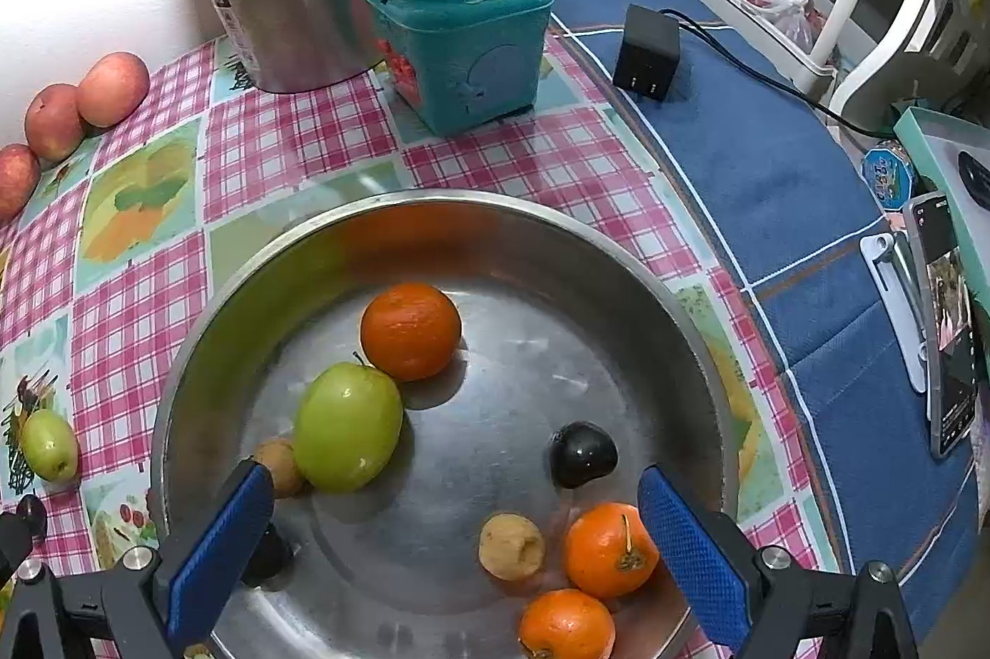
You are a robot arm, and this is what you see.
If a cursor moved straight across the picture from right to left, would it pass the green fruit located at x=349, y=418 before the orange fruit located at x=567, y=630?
no

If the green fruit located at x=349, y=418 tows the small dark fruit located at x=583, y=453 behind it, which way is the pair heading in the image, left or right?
left

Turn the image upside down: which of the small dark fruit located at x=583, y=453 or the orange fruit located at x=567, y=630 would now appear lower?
the small dark fruit

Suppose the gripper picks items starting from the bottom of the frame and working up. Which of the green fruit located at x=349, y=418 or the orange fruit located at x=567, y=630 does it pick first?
the orange fruit

